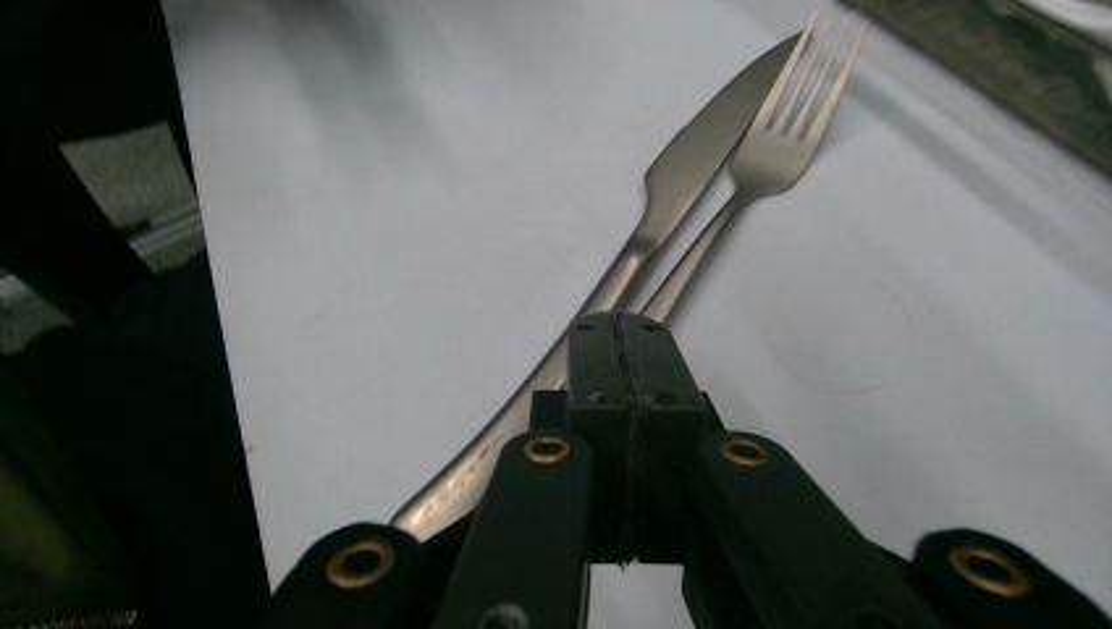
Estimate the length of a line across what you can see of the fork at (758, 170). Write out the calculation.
Actual size: about 2.0 cm
Edge pixels: (736, 157), (788, 187)
Size in pixels = sqrt((788 - 736)^2 + (187 - 157)^2) = 60 px
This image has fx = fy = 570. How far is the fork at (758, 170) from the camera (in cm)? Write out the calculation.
Depth = focal length * actual size / size in pixels = 570 * 2.0 / 60 = 19.0 cm
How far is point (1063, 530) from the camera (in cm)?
12.7
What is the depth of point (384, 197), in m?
0.211
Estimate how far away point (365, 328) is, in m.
0.184
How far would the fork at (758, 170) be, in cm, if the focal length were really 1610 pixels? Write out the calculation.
Depth = focal length * actual size / size in pixels = 1610 * 2.0 / 60 = 53.7 cm
